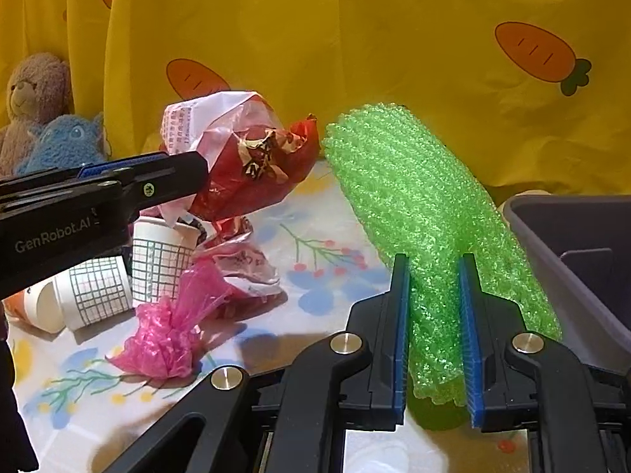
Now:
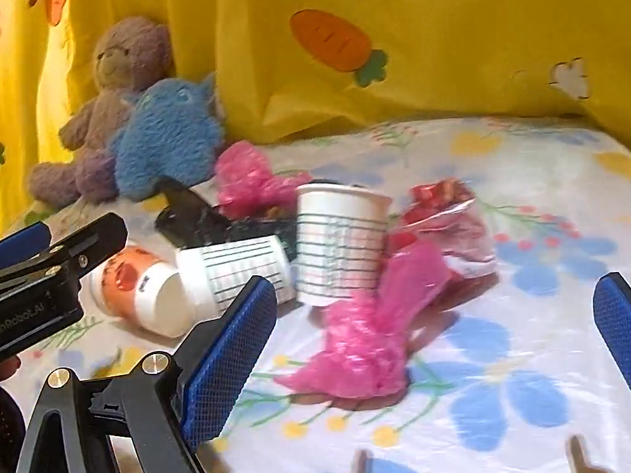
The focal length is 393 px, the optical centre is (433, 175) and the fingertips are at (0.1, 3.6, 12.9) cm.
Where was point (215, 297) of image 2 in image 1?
[75, 299]
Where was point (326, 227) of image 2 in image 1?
[146, 249]
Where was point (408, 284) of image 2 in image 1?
[194, 295]
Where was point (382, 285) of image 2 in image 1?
[178, 295]
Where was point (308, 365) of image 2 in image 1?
[125, 348]
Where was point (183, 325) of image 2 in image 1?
[57, 324]
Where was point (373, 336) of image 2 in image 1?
[165, 330]
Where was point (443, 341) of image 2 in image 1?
[230, 343]
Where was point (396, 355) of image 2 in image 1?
[182, 347]
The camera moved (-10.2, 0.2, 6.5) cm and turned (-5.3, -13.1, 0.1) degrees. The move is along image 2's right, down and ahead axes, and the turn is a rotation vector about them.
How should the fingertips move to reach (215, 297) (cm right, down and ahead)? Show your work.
Same point in image 1: (75, 299)
Lens distortion: too large to triangulate
Depth by eye ≈ 22.2 cm
Right of the camera ≈ -14.4 cm
Down from the camera ≈ 8.1 cm
From the fingertips = (right, down, depth) - fingertips = (-14.4, 8.1, 22.2) - (0.1, 3.6, 12.9) = (-14.5, 4.5, 9.3) cm
Between the fingers? no
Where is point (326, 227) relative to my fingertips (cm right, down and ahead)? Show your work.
Same point in image 1: (146, 249)
Lens distortion: too large to triangulate
Depth by eye ≈ 23.7 cm
Right of the camera ≈ -6.6 cm
Down from the camera ≈ 3.3 cm
From the fingertips = (right, down, depth) - fingertips = (-6.6, 3.3, 23.7) - (0.1, 3.6, 12.9) = (-6.7, -0.3, 10.8) cm
Between the fingers? no
